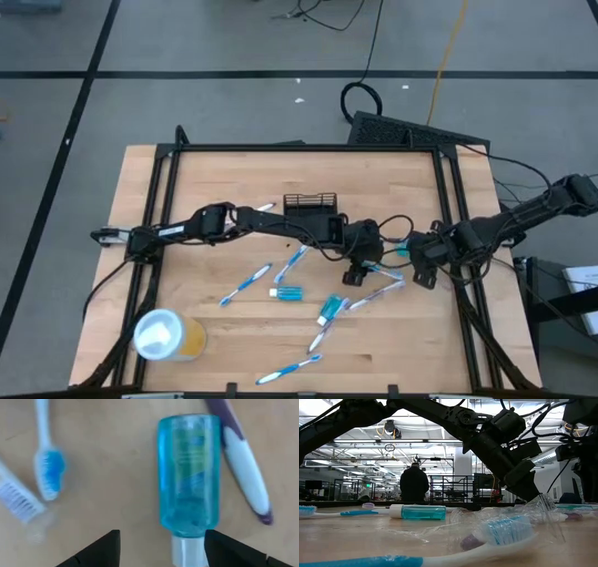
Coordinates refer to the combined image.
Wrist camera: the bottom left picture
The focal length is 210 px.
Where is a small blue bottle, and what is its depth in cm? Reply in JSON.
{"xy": [189, 481], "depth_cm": 11.7}
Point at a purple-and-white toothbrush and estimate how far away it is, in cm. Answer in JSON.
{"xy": [245, 461], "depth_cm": 12.8}
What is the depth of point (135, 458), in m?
0.134
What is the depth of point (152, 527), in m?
0.141
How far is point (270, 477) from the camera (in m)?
0.139
